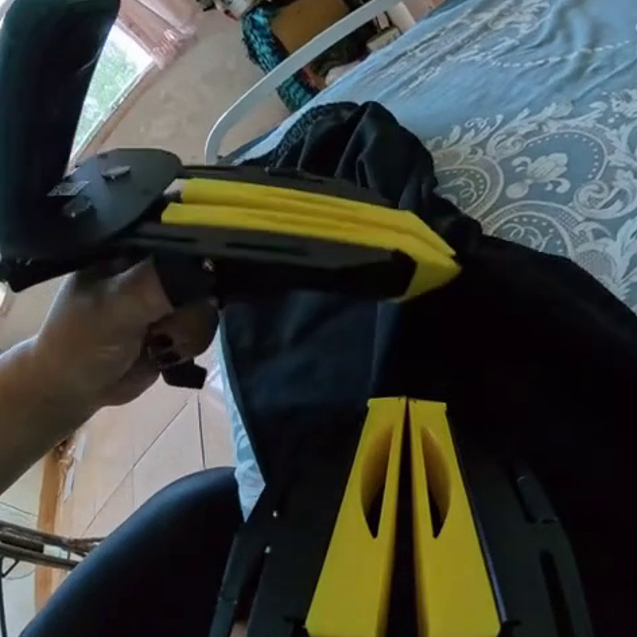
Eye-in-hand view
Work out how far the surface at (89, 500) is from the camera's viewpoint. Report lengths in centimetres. About 256.4 centimetres.
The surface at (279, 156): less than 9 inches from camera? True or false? False.
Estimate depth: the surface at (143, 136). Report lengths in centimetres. About 310.5 centimetres.
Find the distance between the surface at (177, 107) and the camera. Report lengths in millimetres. About 3043 millimetres.
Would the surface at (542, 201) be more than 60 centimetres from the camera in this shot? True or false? False.
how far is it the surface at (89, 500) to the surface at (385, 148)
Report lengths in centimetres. About 328.3 centimetres.
